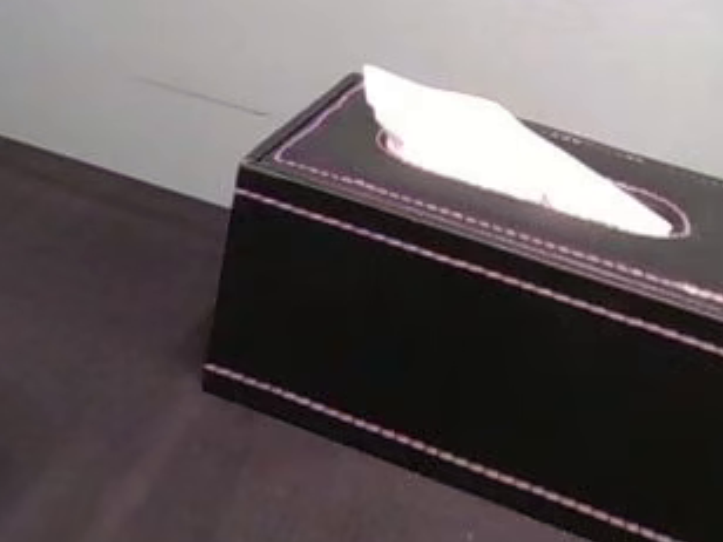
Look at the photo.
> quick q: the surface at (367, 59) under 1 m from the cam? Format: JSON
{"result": true}
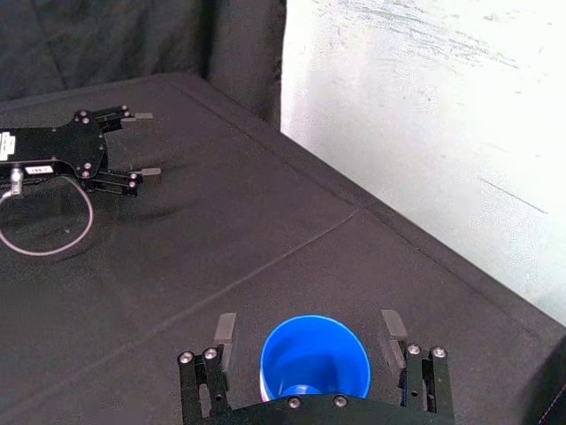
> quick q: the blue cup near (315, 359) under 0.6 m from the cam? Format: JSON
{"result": true}
